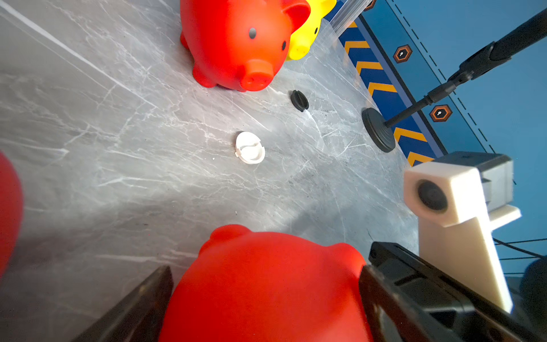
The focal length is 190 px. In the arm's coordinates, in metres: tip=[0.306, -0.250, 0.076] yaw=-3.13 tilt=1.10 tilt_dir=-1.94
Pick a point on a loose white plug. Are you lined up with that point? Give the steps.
Loose white plug: at (249, 148)
Spot straight below the gripper: (267, 276)
Gap right in the picture ≈ 0.021 m (as if seen from straight overhead; perspective puts the point's pixel left of the landing spot)
Gap up in the picture ≈ 0.116 m
Picture right, in the arm's axes = (cos(yaw), sin(yaw)) = (cos(-3.13), sin(-3.13)) = (-1.000, -0.012)
Picture up, in the arm's axes = (-sin(yaw), cos(yaw)) = (0.012, -1.000)
Move = gap right × picture right + gap up × picture up = 0.021 × (-1.000, -0.012) + 0.116 × (0.012, -1.000) = (-0.020, -0.116) m
Goal = tip + move = (0.306, -0.250) + (-0.020, -0.116) = (0.286, -0.366) m
Distance to move = √((-0.020)² + (-0.116)²) = 0.118 m
Lined up (within 0.02 m)? 0.118 ≥ 0.02, so no
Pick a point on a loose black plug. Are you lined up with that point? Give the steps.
Loose black plug: at (300, 101)
Spot straight below the gripper: (267, 276)
Gap right in the picture ≈ 0.110 m
Gap up in the picture ≈ 0.238 m
Picture right, in the arm's axes = (cos(yaw), sin(yaw)) = (cos(-3.13), sin(-3.13)) = (-1.000, -0.012)
Picture up, in the arm's axes = (-sin(yaw), cos(yaw)) = (0.012, -1.000)
Move = gap right × picture right + gap up × picture up = 0.110 × (-1.000, -0.012) + 0.238 × (0.012, -1.000) = (-0.107, -0.239) m
Goal = tip + move = (0.306, -0.250) + (-0.107, -0.239) = (0.199, -0.489) m
Distance to move = √((-0.107)² + (-0.239)²) = 0.262 m
Lined up (within 0.02 m)? 0.262 ≥ 0.02, so no
